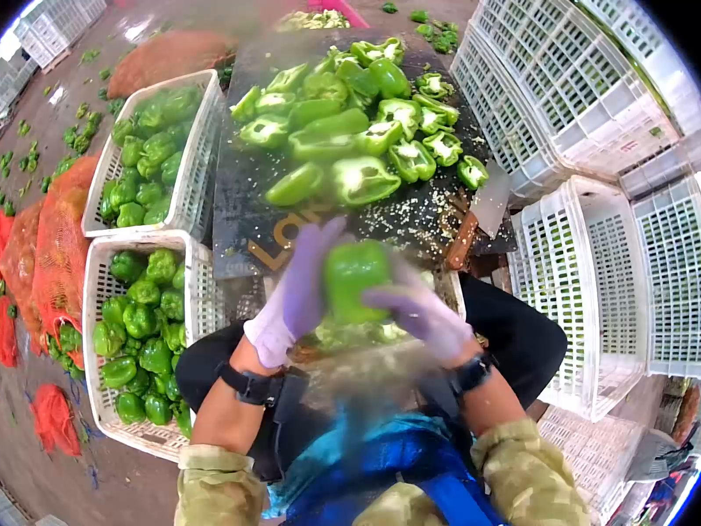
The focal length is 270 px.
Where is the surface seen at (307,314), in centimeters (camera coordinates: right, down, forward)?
(-4.7, 5.7, 29.2)

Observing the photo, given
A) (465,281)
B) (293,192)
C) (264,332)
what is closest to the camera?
(264,332)

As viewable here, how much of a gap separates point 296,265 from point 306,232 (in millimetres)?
35

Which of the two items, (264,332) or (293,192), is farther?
(293,192)

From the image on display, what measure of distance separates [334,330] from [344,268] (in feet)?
0.997

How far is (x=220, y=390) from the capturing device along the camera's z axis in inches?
9.65

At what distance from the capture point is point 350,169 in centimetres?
44.5

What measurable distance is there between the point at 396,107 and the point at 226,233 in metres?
0.407

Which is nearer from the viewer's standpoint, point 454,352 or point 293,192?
point 454,352

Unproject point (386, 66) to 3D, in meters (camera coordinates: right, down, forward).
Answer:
(0.088, -0.435, 0.478)

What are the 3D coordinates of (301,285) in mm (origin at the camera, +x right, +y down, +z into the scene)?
(-50, 23, 274)

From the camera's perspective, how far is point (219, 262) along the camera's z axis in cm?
43.9

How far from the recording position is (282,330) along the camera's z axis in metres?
0.273

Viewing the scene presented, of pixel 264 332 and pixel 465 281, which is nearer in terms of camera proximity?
pixel 264 332

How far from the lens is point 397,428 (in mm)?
350

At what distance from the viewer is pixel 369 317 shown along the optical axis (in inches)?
11.26

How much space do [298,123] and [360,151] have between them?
0.143m

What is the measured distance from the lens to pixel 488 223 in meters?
0.497

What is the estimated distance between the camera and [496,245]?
48.8cm

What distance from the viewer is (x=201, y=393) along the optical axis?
0.853 ft

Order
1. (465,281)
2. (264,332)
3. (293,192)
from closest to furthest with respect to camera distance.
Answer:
(264,332)
(293,192)
(465,281)

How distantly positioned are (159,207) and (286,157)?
0.372m

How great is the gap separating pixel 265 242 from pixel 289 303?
217 mm
